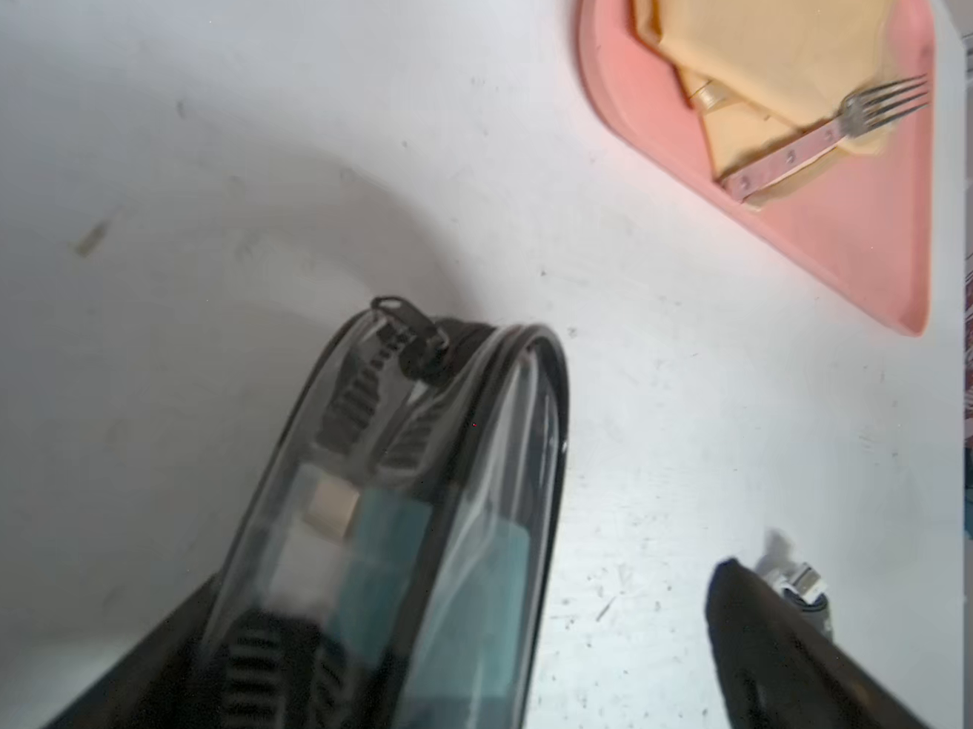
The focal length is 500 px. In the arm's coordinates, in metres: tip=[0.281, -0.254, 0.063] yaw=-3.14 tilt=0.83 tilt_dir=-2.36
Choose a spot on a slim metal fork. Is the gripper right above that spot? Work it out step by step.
Slim metal fork: pixel (879, 106)
Where the gripper would land: (370, 523)
Error right in the image ≈ 0.335 m
Error up in the image ≈ 0.189 m
Image right, in the arm's axes = (cos(yaw), sin(yaw)) = (cos(-3.14), sin(-3.14)) = (-1.000, -0.002)
Image up, in the arm's axes = (-sin(yaw), cos(yaw)) = (0.002, -1.000)
Move = error right × image right + error up × image up = 0.335 × (-1.000, -0.002) + 0.189 × (0.002, -1.000) = (-0.335, -0.190) m
New position = tip + move = (0.281, -0.254) + (-0.335, -0.190) = (-0.054, -0.444) m
Length of the move = √((-0.335)² + (-0.190)²) = 0.385 m
Lined up (within 0.02 m)? 0.385 ≥ 0.02, so no
